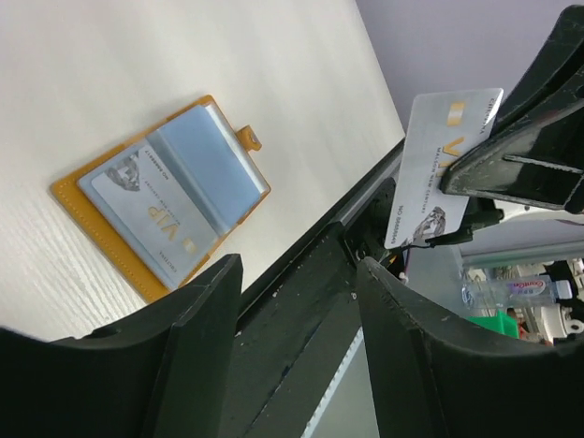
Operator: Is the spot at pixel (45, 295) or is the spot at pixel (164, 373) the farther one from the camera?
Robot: That would be the spot at pixel (45, 295).
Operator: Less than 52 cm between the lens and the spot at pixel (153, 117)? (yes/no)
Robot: yes
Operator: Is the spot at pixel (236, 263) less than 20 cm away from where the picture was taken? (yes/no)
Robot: yes
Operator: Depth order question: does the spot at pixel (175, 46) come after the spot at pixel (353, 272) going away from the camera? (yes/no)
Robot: no
